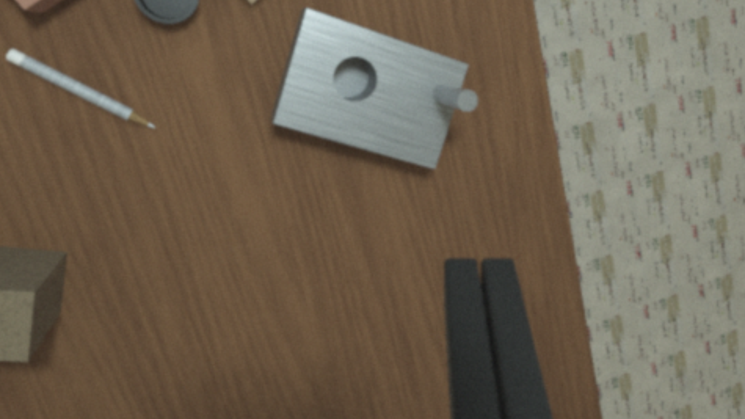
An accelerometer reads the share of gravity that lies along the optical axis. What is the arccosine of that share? Approximately 19°
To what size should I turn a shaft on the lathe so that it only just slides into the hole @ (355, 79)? Approximately 0.03 meters
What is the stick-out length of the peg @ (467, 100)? Approximately 0.06 meters
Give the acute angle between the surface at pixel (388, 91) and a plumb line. Approximately 90°
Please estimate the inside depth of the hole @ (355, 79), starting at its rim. Approximately 0.03 meters
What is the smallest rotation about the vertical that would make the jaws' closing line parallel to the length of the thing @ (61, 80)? Approximately 32°
